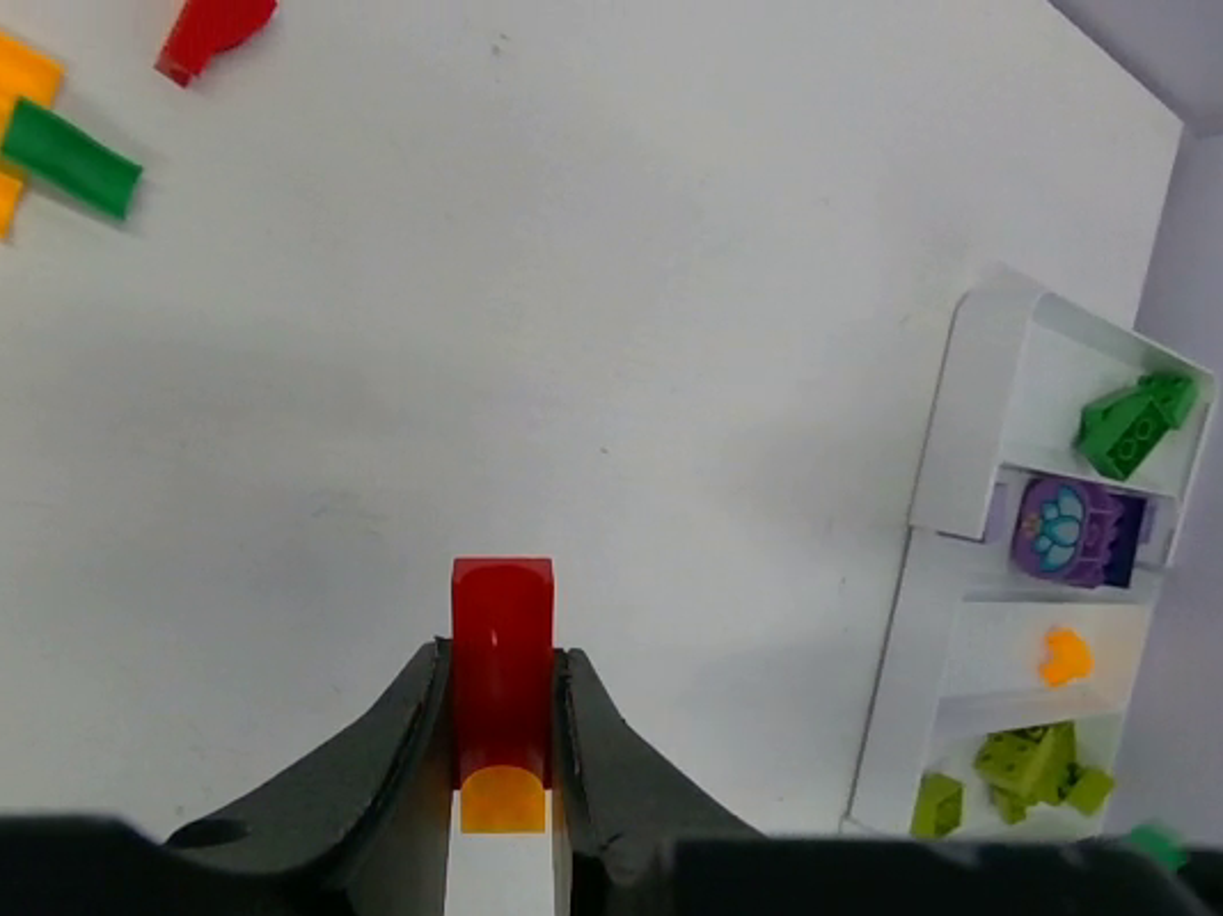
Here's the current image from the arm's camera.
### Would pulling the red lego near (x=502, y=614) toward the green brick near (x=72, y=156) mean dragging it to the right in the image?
No.

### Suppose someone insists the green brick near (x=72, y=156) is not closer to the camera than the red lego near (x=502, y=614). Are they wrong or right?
Right.

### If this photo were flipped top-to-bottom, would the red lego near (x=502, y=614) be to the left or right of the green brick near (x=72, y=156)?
Right.

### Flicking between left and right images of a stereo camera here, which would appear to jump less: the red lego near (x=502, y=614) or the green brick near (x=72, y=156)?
The green brick.

